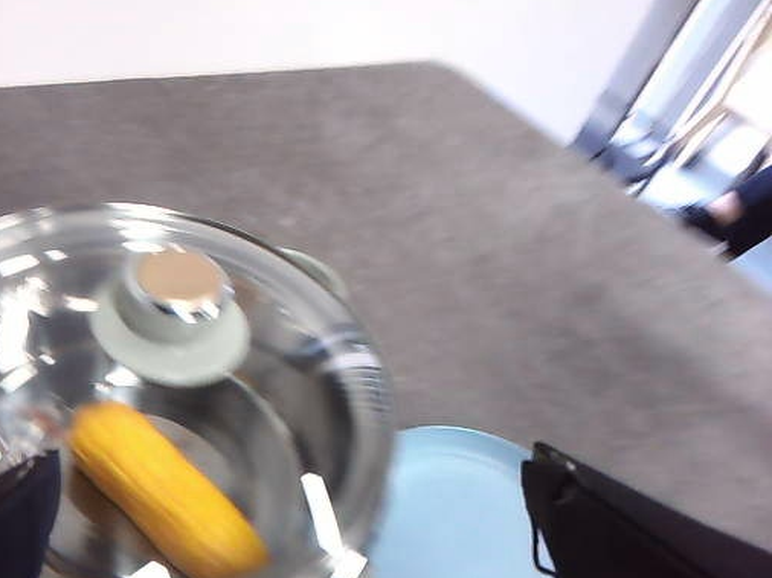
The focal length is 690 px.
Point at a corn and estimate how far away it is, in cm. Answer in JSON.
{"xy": [165, 488], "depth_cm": 35.2}
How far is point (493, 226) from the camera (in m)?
0.790
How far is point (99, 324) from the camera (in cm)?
31.0
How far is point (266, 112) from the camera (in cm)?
85.2
